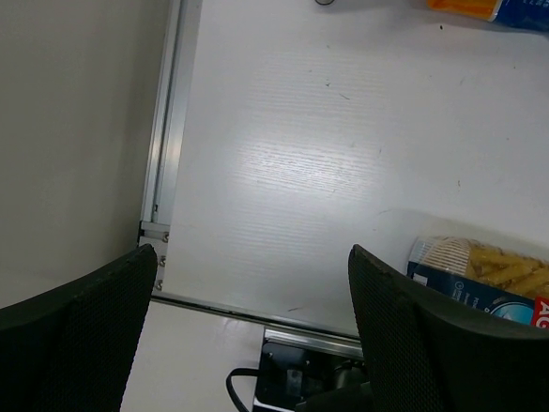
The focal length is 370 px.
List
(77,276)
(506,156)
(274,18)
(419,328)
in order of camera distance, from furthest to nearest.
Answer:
(77,276) → (274,18) → (506,156) → (419,328)

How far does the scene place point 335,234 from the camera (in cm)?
39.4

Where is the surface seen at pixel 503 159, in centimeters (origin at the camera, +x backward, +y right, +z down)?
(-36.9, 22.7, -4.7)

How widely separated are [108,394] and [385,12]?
41.5 cm

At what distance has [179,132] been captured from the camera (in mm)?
426

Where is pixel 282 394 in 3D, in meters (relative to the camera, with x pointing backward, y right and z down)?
(-0.396, 0.008, 0.204)

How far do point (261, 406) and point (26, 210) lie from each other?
36.3cm

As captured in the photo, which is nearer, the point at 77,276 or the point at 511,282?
the point at 511,282

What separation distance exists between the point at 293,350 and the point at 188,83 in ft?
1.051

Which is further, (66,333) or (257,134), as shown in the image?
(257,134)

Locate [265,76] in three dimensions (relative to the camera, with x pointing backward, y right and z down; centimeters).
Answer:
(-40.5, -1.0, -14.2)

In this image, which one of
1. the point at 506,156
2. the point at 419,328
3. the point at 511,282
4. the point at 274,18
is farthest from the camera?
the point at 274,18

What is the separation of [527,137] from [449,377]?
38.6 cm

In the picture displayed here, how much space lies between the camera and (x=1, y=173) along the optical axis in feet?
1.443

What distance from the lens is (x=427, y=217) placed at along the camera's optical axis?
0.380 meters

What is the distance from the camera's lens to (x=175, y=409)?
1.369ft

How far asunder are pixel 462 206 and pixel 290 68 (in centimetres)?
22.9

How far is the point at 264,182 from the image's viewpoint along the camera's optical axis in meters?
0.405

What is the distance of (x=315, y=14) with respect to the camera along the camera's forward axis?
0.397 metres

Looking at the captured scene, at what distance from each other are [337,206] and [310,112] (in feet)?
0.347

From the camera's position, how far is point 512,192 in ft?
1.207

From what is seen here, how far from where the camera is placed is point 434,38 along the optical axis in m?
0.379

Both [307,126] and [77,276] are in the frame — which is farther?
[77,276]
